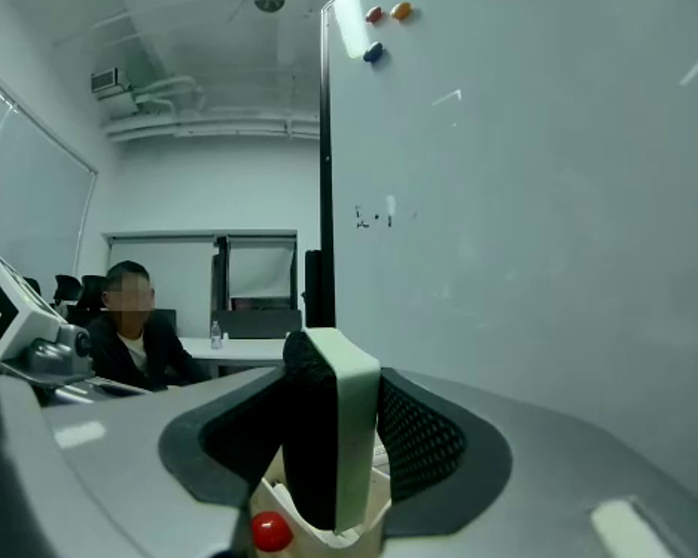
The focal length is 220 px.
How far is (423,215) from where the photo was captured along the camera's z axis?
0.548 ft

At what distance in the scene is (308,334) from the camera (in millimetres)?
113

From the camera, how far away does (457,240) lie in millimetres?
147

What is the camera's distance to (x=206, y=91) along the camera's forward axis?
65.94 inches

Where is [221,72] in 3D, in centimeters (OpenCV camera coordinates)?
(-132.6, -217.5, 161.3)

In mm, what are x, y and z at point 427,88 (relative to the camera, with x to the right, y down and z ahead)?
(73, -170, 159)

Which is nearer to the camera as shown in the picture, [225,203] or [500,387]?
[500,387]

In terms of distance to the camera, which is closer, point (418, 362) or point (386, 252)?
point (418, 362)

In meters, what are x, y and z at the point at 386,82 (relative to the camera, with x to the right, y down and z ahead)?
(0.043, -0.211, 0.193)

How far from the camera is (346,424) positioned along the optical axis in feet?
0.31

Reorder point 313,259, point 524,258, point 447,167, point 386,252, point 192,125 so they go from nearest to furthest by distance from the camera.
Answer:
point 524,258, point 447,167, point 386,252, point 313,259, point 192,125

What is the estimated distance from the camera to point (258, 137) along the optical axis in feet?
6.86

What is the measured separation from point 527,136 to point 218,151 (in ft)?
8.97

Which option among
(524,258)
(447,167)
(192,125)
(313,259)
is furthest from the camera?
(192,125)

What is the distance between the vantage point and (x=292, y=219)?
85.01 inches

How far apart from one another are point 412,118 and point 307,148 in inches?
97.75

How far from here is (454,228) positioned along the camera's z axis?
14.9cm

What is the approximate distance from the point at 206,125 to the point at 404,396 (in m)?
2.74

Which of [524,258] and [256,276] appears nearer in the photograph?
[524,258]

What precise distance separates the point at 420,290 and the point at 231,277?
2.35 metres

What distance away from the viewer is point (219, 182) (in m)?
1.99

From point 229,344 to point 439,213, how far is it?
73.04 inches

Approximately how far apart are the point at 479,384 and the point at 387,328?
8.3 centimetres
